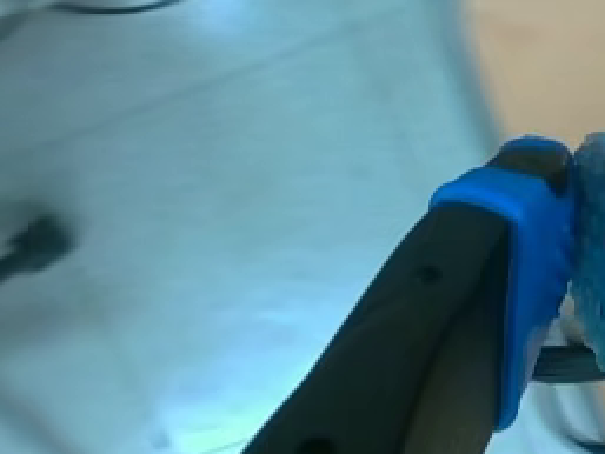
[request] 300 centimeters: is the surface at (x=380, y=252) farther than that from the camera? (Y/N)
[reply] N.
[request] Find the distance between the surface at (x=246, y=358) and the camera. Answer in a sentence.
[reply] Its depth is about 129 centimeters.
[request] Please tell me the depth of the surface at (x=502, y=74) as seen from the camera. Tell me briefly.
[reply] 33 centimeters, roughly.
[request] What's the depth to the surface at (x=177, y=10)? Answer in a sentence.
[reply] It's roughly 115 centimeters from the lens.
[request] Can you tell how far the surface at (x=236, y=189) is from the camera? Tell me briefly.
[reply] 121 centimeters, roughly.
[request] How far are the surface at (x=236, y=189) and the surface at (x=326, y=321) from each other? Tell me briefly.
[reply] Roughly 21 centimeters.
